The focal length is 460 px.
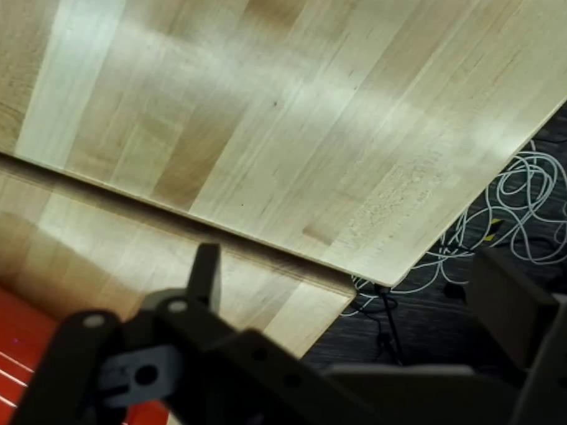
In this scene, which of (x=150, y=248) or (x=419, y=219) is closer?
(x=150, y=248)

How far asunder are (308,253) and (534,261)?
200.8cm

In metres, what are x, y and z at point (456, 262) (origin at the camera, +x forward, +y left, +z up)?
(1.961, -0.728, -0.212)

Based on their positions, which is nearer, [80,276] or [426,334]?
[80,276]

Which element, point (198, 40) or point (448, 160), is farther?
point (448, 160)

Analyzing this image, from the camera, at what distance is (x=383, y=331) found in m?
2.11

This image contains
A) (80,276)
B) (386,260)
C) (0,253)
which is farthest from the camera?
(386,260)

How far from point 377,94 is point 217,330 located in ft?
0.67

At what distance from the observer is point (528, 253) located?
2002mm

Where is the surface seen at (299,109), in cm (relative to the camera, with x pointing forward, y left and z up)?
(26.9, -0.9, 6.1)

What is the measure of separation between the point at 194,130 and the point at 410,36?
132 millimetres

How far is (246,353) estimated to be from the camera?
0.299 ft

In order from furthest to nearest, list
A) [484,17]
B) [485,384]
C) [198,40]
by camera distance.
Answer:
[484,17]
[198,40]
[485,384]

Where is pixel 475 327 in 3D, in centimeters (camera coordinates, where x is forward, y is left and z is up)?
(222.5, -92.0, -55.4)

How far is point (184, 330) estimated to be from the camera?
0.344 ft

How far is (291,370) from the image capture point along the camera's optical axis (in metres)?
0.09

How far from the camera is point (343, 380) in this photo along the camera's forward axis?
95 mm

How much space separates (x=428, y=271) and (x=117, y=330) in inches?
77.19

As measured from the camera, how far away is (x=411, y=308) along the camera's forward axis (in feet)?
6.75

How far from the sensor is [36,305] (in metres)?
0.31

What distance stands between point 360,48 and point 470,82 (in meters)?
0.07

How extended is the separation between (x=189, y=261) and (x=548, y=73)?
0.839 feet

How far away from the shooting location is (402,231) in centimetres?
33.9
